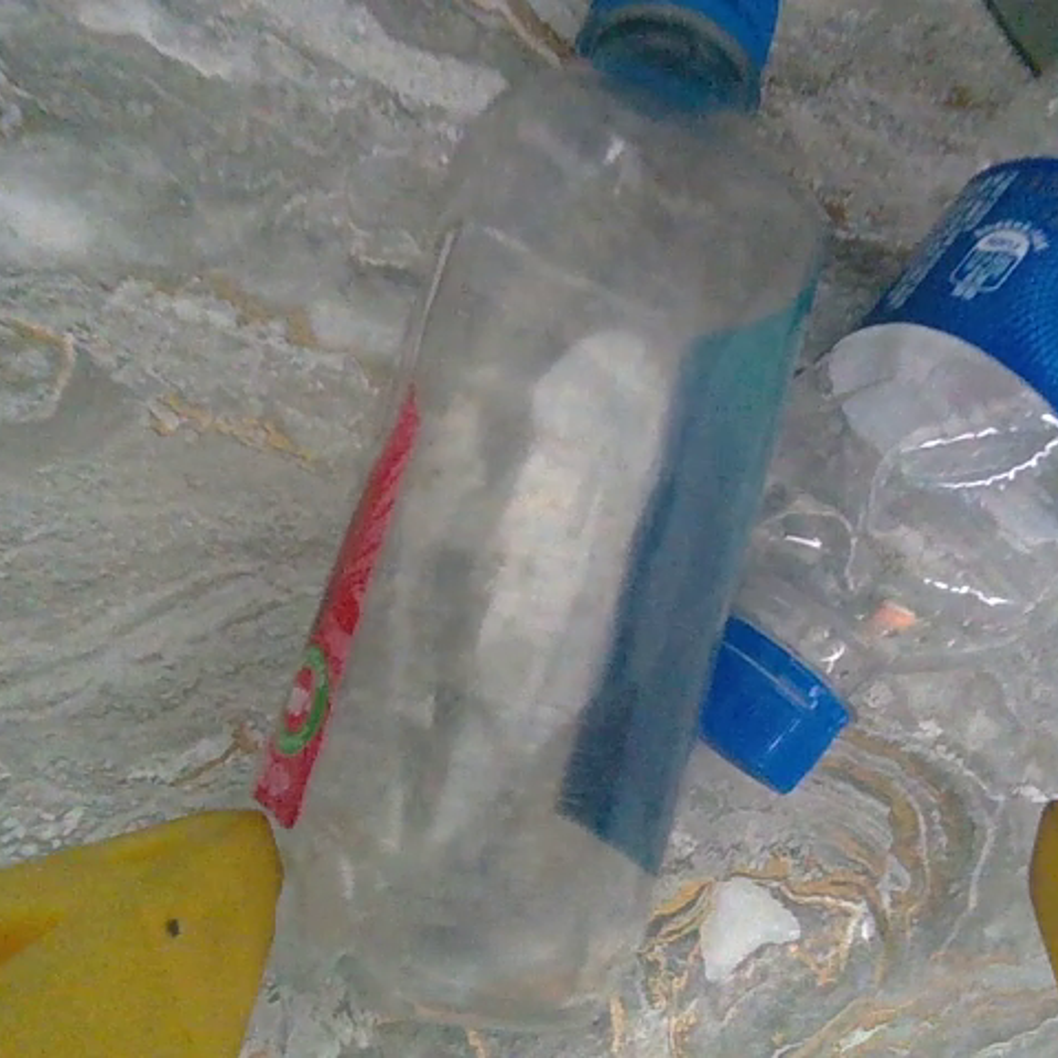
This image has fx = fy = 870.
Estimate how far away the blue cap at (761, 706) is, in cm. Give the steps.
Actual span ≈ 2.0 cm
Opposite edges: (723, 757), (799, 656)
Span in the image = sqrt((799 - 723)^2 + (757 - 656)^2) = 126 px
Distance = focal length * actual span / span in the image = 870 * 2.0 / 126 = 13.8 cm
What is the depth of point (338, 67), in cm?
15.0
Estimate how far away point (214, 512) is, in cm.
13.9
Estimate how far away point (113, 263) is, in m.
0.135
